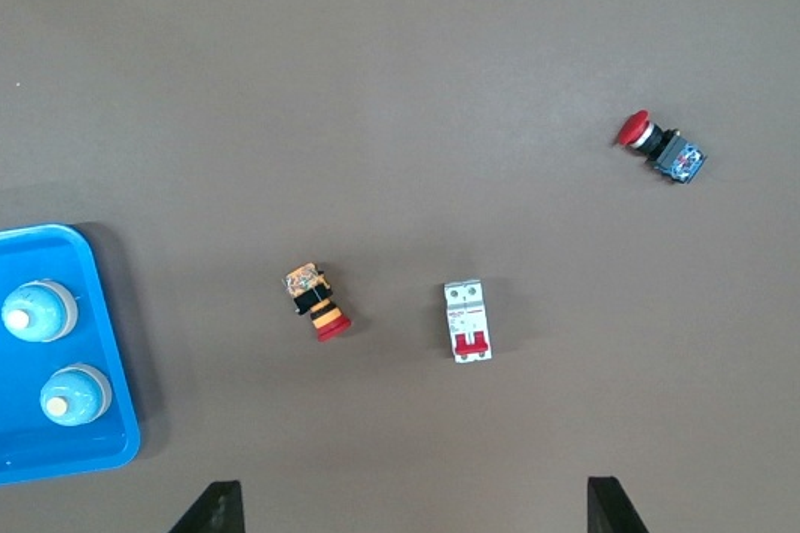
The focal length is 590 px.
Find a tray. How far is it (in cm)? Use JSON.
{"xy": [17, 446], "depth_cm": 63.7}
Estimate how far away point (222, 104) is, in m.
0.577
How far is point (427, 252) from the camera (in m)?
0.601
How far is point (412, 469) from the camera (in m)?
0.644
